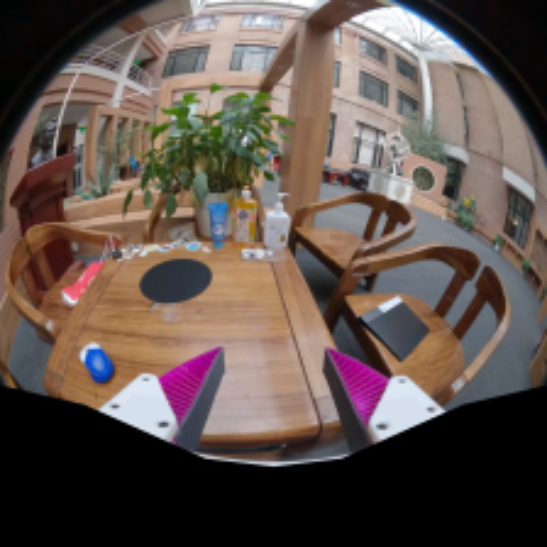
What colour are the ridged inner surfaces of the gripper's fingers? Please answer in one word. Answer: Magenta.
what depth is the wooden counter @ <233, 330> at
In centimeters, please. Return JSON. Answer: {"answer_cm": 43.1}
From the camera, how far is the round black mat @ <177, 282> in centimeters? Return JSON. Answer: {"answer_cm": 54.3}
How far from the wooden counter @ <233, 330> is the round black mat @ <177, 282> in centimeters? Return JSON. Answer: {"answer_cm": 23.3}
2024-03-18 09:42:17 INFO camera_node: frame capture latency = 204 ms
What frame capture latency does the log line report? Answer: The log line reports a frame capture latency of 204 ms.
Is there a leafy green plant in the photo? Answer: Yes, there is a leafy green plant in the photo.
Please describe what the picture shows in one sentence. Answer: The picture shows a fisheye view of a wooden table with a potted plant, several bottles and other small items on it, surrounded by wooden chairs in a large courtyard with a glazed roof, with two gripper fingers in the foreground.
